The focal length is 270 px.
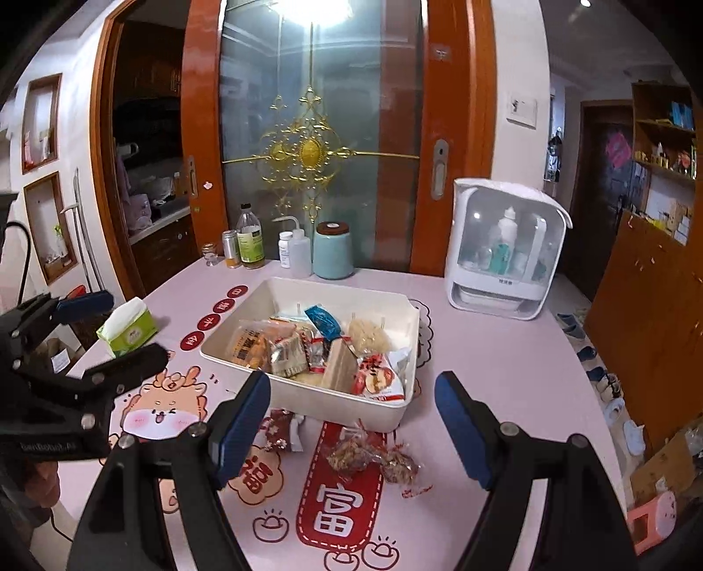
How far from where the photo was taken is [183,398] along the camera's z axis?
0.369 meters

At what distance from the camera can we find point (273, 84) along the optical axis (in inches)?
21.50

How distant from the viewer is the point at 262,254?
0.764 meters

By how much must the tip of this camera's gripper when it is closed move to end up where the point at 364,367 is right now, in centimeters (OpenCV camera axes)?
(1.8, 6.0, 26.2)

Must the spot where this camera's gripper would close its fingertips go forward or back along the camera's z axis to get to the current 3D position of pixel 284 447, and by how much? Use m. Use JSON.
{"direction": "forward", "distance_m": 0.177}

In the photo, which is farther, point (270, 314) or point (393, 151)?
point (393, 151)

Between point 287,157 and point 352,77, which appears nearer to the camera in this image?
point 352,77

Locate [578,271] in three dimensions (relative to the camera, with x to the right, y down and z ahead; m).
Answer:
(2.570, -0.353, 2.235)

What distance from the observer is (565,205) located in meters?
2.225

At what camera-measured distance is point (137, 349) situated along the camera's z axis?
107 millimetres

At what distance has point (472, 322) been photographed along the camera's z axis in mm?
562

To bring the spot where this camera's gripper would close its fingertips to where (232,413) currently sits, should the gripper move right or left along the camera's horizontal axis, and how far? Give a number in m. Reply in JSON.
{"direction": "left", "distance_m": 0.044}

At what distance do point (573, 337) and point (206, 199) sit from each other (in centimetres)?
242.8

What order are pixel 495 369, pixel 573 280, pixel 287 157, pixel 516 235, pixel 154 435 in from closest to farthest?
pixel 154 435 → pixel 495 369 → pixel 516 235 → pixel 287 157 → pixel 573 280

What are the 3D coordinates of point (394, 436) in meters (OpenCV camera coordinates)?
(0.059, 0.187, 0.339)

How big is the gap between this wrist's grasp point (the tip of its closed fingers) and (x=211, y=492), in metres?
0.089

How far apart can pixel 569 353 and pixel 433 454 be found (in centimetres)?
42.1

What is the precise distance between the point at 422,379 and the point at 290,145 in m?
0.679

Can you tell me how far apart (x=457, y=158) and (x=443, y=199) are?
0.385ft

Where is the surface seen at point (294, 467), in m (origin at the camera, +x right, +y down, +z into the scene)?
(-0.076, 0.214, 0.297)

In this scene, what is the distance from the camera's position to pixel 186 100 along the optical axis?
575 mm

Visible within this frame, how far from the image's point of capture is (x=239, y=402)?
89mm

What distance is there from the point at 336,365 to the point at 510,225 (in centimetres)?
46.3

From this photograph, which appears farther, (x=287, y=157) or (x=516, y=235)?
(x=287, y=157)

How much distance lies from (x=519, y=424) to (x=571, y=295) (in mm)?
2670

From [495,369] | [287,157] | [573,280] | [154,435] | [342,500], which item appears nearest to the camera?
[342,500]

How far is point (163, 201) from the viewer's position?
4.458ft
